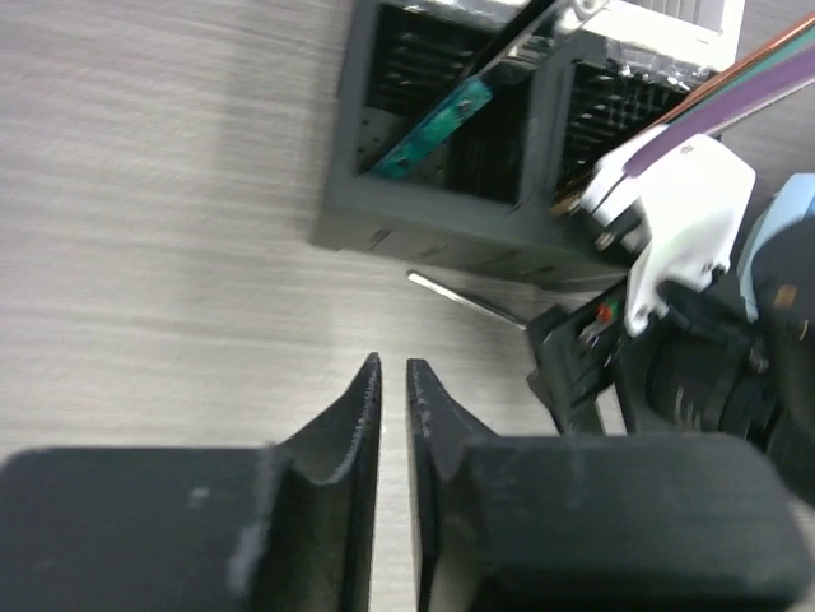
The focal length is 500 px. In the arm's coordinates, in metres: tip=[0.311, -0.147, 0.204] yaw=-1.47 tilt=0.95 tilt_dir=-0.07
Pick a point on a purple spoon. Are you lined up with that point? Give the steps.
Purple spoon: at (791, 75)
Where the gripper would land if lowered straight down: (336, 351)
Error right in the image ≈ 0.123 m
Error up in the image ≈ 0.092 m
Image right, in the arm's axes = (cos(yaw), sin(yaw)) = (cos(-1.47), sin(-1.47)) = (0.101, -0.995)
Image up, in the arm's axes = (-sin(yaw), cos(yaw)) = (0.995, 0.101)
Move = error right · image right + error up · image up = 0.123 · (0.101, -0.995) + 0.092 · (0.995, 0.101) = (0.104, -0.113) m
Goal = tip + move = (0.311, -0.147) + (0.104, -0.113) = (0.415, -0.260) m
Length of the move = √(0.104² + (-0.113)²) = 0.154 m
Lined up (within 0.02 m)? 0.154 ≥ 0.02, so no
